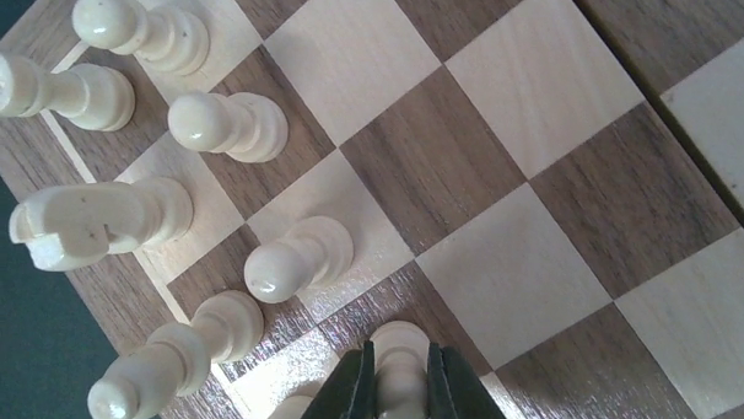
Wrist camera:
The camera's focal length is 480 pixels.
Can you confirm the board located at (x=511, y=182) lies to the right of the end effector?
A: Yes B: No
A
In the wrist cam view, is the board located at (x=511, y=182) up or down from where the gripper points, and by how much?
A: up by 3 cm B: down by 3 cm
A
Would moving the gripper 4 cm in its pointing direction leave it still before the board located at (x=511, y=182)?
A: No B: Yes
A
